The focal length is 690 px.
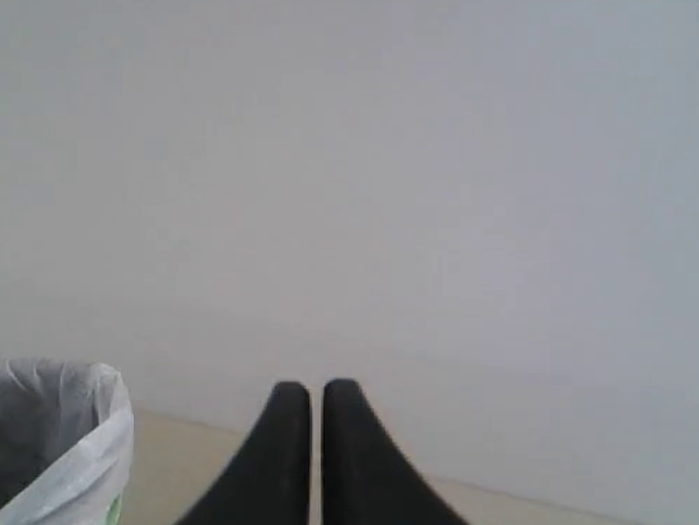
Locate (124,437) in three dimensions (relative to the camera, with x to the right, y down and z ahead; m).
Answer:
(-0.181, 0.140, 0.557)

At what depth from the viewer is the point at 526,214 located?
26.83 inches

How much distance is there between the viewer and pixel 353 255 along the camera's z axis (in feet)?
2.467

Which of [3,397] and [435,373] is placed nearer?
[3,397]

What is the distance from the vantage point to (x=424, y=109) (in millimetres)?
659

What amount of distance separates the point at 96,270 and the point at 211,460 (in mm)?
283

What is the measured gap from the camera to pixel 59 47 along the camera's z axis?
72.6 cm

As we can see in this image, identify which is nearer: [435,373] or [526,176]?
[526,176]

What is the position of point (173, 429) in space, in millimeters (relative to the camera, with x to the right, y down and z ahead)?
(-240, 228, 948)

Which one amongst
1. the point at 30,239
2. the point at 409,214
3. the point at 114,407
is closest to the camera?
the point at 114,407

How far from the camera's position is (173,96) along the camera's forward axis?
0.719 m

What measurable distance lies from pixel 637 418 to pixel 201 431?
546 millimetres

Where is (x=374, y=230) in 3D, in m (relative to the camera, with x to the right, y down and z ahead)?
(0.027, -0.034, 0.732)

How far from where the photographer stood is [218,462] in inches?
35.15

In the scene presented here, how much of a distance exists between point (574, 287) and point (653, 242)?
84 millimetres

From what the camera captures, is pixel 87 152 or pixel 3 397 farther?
pixel 87 152

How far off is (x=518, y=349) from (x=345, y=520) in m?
0.699

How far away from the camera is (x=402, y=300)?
76.1cm

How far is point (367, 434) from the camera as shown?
9.7cm

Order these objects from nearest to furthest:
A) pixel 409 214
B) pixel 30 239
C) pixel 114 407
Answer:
pixel 114 407
pixel 409 214
pixel 30 239

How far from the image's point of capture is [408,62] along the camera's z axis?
64.2 centimetres

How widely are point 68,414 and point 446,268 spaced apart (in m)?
0.394

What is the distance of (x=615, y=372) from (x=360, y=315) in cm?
27.1
